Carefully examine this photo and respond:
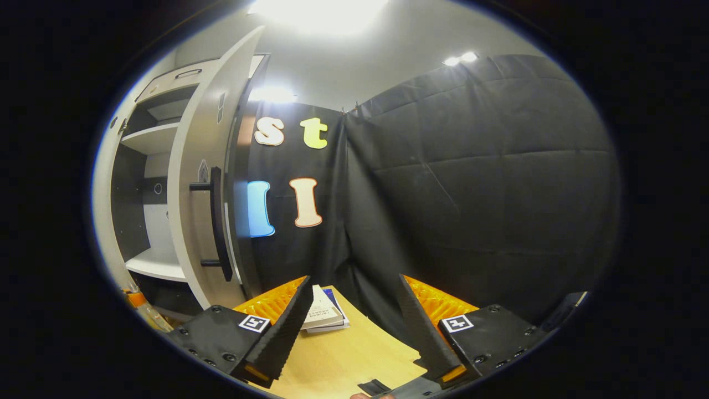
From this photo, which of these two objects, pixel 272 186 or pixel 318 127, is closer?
pixel 272 186

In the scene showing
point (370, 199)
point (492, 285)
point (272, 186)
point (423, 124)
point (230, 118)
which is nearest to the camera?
point (230, 118)

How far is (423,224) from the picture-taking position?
72.7cm

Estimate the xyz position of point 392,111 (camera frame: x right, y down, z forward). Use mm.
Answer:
(207, -589, 854)

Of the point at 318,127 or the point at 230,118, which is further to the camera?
the point at 318,127

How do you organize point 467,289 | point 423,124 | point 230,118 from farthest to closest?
point 423,124 > point 467,289 > point 230,118

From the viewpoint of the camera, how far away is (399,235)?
837 millimetres

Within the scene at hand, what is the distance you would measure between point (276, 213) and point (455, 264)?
2.935 feet

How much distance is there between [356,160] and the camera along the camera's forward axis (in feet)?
3.59

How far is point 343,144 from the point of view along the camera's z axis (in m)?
1.19

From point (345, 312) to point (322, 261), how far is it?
1.376 feet

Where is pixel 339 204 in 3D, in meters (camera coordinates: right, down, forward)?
(-0.107, 0.003, 1.133)

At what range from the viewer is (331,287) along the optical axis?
939mm

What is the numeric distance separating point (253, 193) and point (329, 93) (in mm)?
1467

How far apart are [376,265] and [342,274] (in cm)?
28.2

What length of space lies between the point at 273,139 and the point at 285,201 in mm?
419

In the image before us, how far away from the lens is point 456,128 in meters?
0.58

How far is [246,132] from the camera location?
1.411 feet

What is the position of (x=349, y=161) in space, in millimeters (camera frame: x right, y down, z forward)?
(-43, -319, 1140)

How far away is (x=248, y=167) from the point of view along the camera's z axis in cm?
77.6

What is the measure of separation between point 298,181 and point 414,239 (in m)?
0.72

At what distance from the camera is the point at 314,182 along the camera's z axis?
1.05 meters

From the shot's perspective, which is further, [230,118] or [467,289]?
[467,289]
